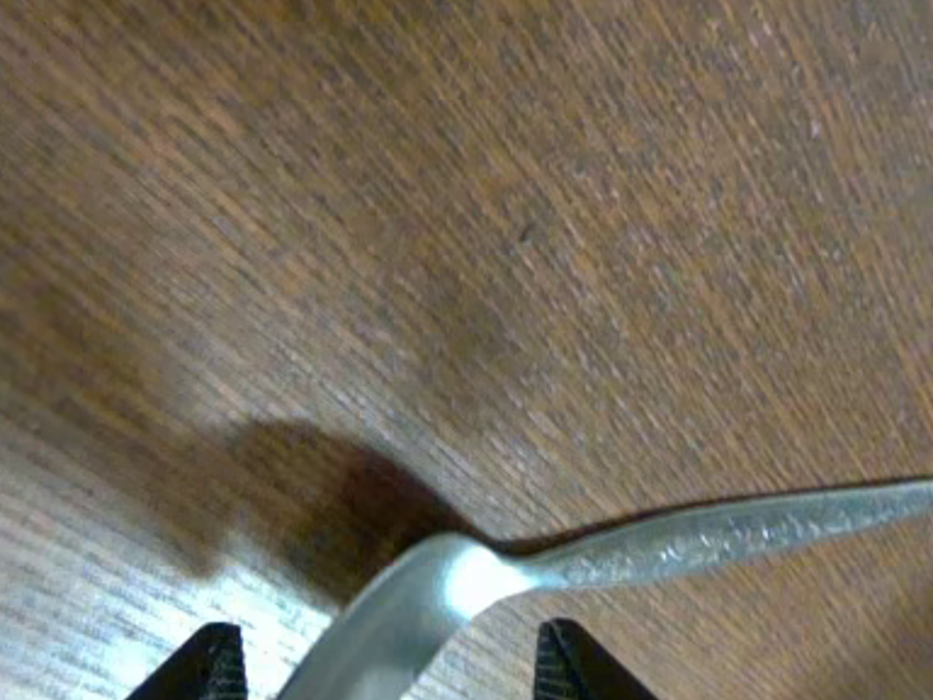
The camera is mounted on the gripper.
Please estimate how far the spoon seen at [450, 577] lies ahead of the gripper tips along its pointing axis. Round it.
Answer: 2 cm
